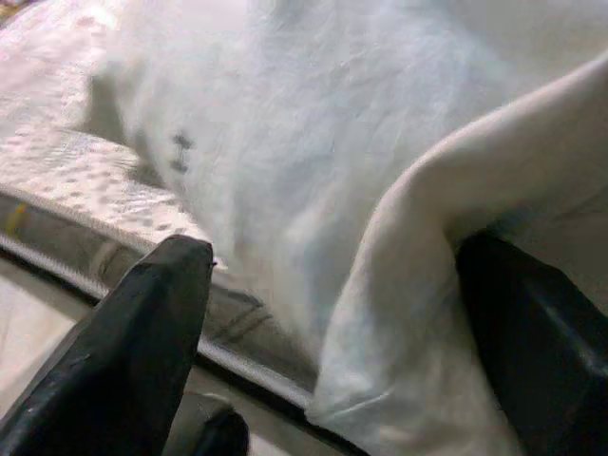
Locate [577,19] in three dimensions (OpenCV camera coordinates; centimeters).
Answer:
(5.1, -3.8, 7.2)

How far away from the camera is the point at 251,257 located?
0.11m

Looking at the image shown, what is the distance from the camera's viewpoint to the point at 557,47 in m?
0.07

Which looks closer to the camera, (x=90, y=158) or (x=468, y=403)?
(x=468, y=403)

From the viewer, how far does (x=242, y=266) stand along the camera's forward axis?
0.12 m

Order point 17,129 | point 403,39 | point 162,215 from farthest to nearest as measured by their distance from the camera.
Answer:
point 17,129
point 162,215
point 403,39

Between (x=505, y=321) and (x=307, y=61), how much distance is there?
0.07 m

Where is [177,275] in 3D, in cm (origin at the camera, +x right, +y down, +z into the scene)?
(-2.5, 1.0, 7.5)

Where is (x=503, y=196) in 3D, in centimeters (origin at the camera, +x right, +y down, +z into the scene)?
(3.8, -0.5, 7.5)

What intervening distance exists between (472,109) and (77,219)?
334 mm

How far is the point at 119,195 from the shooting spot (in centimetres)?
32.5

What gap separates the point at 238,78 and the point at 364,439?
9.9cm

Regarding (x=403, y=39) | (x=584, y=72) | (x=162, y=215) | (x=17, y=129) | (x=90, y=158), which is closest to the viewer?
(x=584, y=72)

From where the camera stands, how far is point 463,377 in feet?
0.26

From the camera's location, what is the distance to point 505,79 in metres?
0.08

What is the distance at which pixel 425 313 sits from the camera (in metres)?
0.08

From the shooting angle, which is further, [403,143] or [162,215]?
[162,215]

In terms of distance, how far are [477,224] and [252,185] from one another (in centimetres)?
5.6

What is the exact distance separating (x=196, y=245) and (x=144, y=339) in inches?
1.18

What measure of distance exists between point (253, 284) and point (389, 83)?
6.9 centimetres

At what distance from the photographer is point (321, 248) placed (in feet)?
0.29

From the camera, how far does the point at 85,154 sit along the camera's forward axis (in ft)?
1.24

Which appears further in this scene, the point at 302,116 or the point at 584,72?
the point at 302,116
